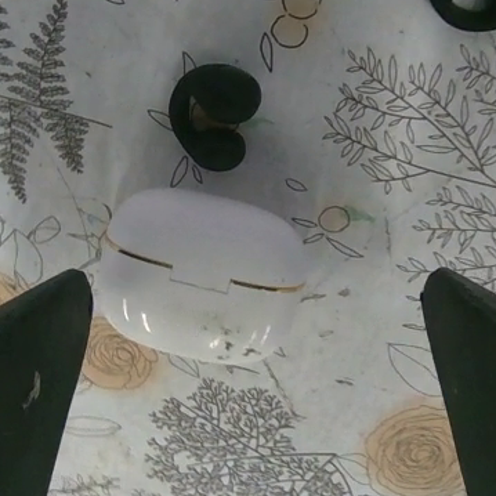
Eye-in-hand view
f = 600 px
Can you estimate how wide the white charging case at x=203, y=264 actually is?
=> roughly 5.3 cm
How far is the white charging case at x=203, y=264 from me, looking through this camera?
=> It's 15.2 cm away.
